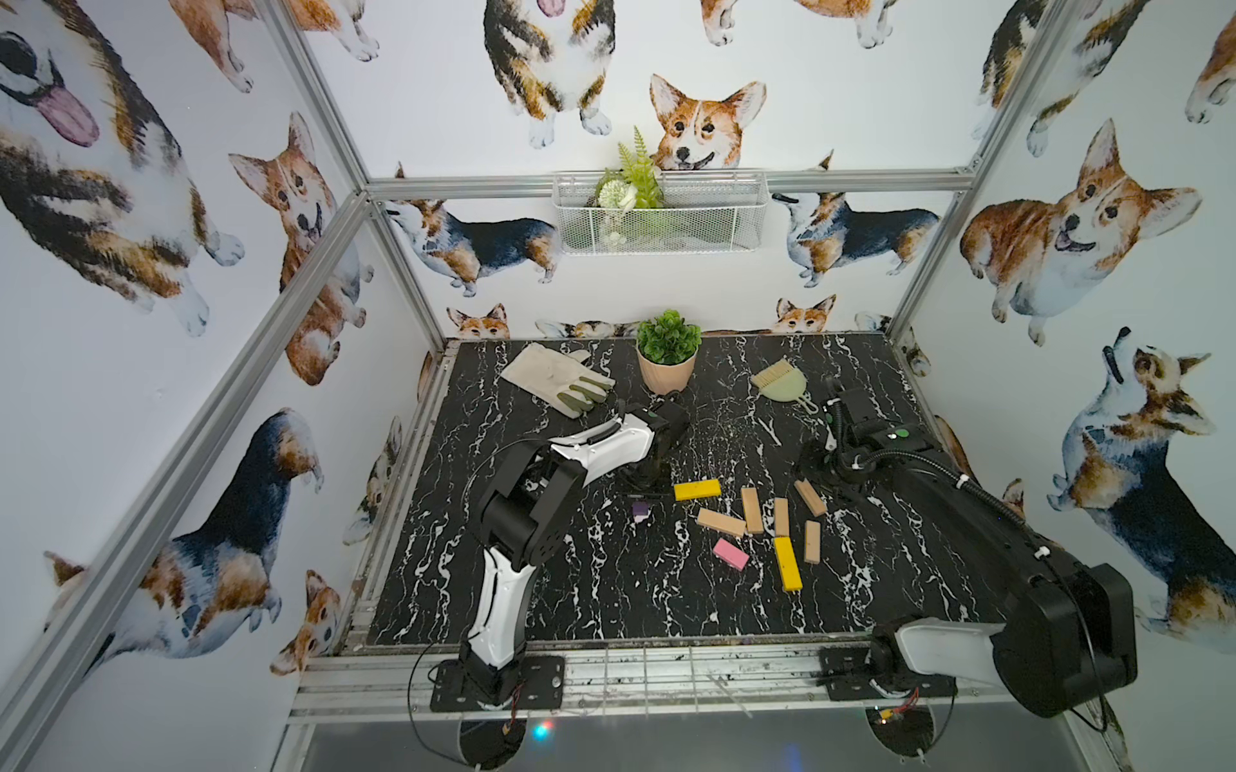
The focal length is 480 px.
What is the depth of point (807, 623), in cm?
81.1
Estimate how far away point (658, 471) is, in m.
0.829
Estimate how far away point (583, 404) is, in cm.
109.6
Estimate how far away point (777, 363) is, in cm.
117.8
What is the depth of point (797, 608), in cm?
82.5
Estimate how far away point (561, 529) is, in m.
0.550
